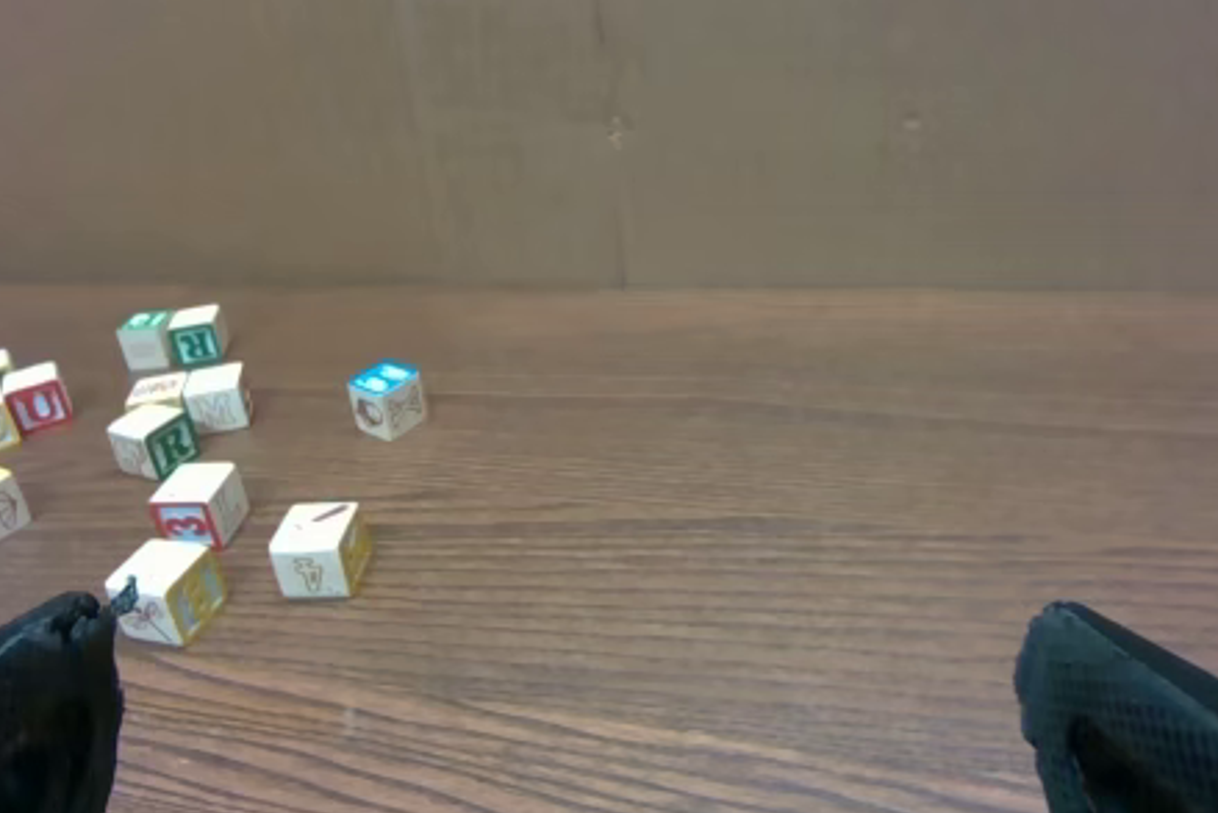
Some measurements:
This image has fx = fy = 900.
- Edge to edge, how wide is the pale wooden cube located at column 184, row 592? I need it in cm. Answer in a sentence.
- The width across the pale wooden cube located at column 184, row 592 works out to 4.8 cm.
